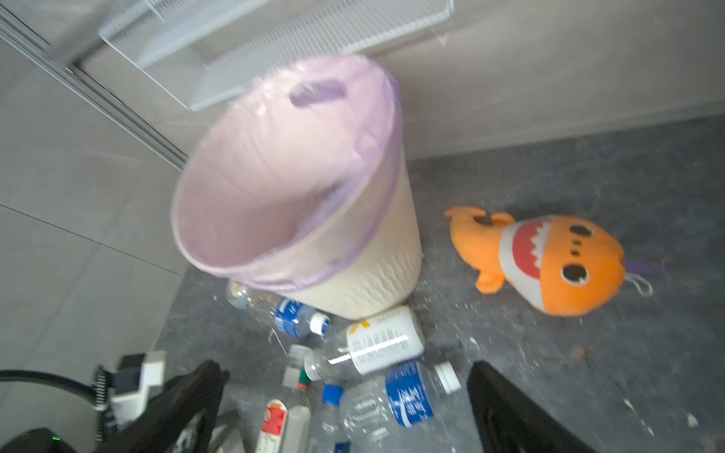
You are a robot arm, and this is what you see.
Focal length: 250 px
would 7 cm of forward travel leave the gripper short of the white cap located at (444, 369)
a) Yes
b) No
a
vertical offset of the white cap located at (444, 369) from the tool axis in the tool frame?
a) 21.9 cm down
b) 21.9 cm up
a
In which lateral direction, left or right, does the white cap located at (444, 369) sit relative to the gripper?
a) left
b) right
b
